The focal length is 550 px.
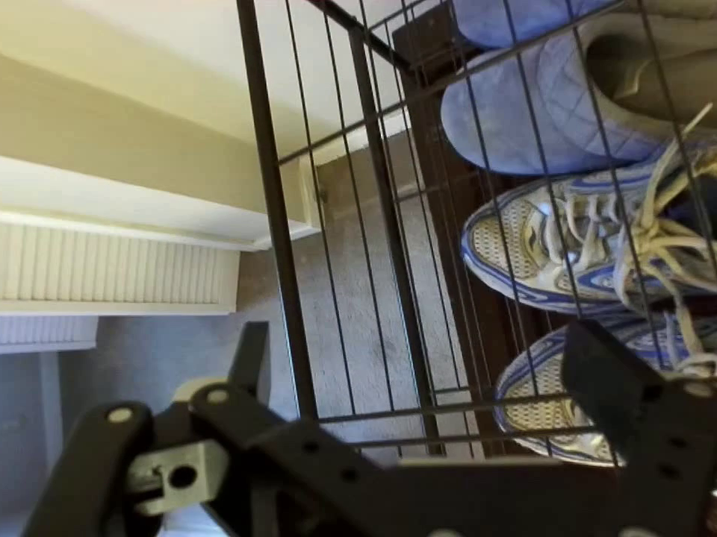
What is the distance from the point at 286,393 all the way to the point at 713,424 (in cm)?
175.2

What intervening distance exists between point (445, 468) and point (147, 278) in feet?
5.25

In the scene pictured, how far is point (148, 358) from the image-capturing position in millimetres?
2197

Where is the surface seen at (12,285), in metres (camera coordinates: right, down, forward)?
(-0.829, 0.040, 1.255)

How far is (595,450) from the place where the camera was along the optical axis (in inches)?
15.67

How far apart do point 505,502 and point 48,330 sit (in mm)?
2353

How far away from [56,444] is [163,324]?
2.668 feet

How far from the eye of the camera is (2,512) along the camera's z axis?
6.958 ft

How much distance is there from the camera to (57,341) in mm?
2113

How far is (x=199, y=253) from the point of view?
173.3cm

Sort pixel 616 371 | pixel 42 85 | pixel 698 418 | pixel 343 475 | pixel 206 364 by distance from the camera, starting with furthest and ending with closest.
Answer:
pixel 206 364, pixel 42 85, pixel 616 371, pixel 698 418, pixel 343 475

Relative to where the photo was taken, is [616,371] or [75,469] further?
[616,371]

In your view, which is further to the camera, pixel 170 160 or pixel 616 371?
pixel 170 160

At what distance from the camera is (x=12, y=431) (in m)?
2.17

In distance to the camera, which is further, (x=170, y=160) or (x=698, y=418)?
(x=170, y=160)

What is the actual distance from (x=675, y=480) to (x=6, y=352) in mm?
2323

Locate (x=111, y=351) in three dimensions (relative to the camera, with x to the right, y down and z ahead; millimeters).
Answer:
(-1094, 369, 2351)

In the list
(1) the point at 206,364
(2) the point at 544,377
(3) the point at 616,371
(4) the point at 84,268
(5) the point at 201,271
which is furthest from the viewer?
(1) the point at 206,364

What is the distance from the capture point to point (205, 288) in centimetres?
177.0

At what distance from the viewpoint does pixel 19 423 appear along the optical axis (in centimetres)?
219.8

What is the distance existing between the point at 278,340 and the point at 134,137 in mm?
923

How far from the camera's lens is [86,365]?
8.085 ft

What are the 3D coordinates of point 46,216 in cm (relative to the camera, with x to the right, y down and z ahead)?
(-68.0, -11.4, 114.8)
